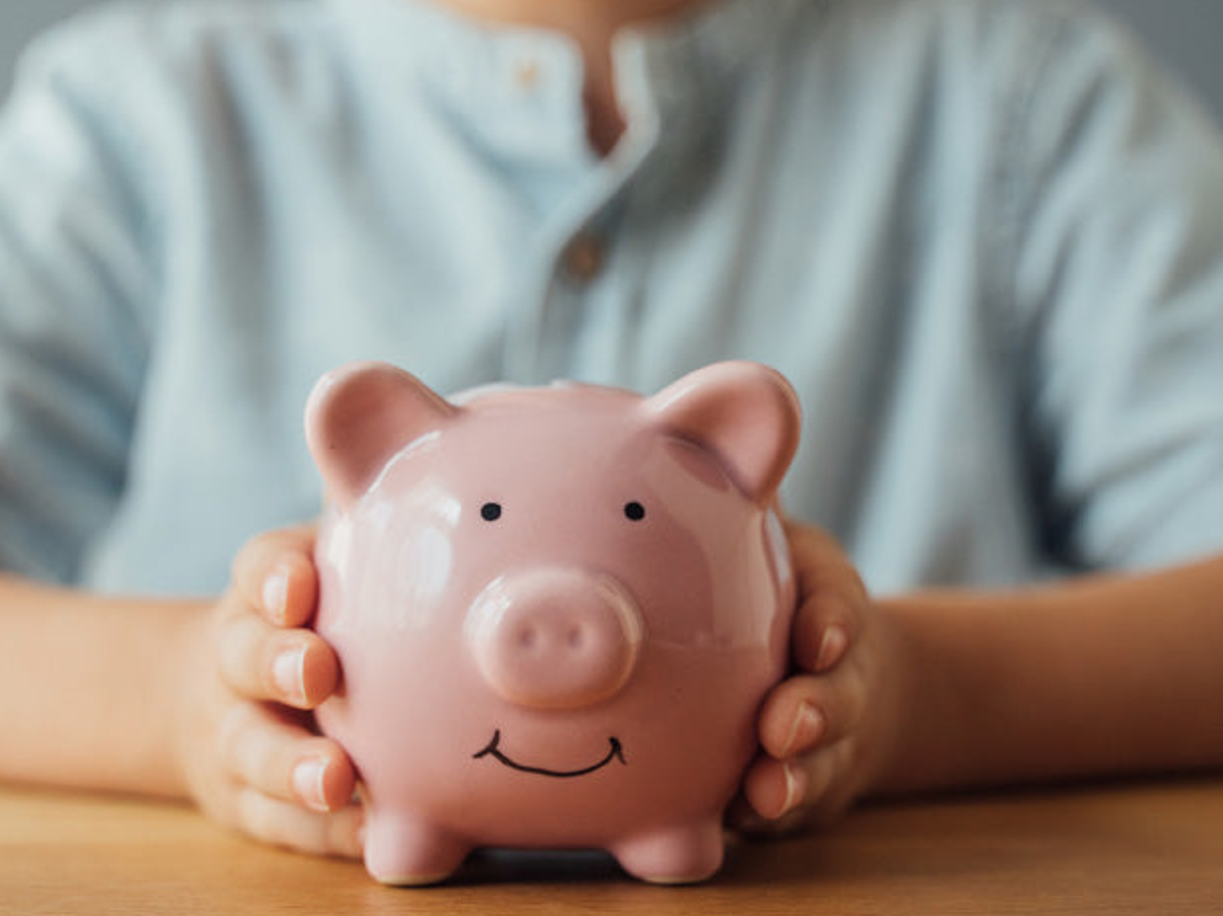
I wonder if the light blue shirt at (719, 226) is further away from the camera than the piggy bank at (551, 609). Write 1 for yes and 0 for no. 1
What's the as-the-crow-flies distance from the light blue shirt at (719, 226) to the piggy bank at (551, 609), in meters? 0.296 meters
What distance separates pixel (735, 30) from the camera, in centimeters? 76.4 centimeters
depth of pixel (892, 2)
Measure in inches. 31.2 inches
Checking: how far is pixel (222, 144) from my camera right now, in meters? 0.765 meters
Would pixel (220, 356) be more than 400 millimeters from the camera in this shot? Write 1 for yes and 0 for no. 1
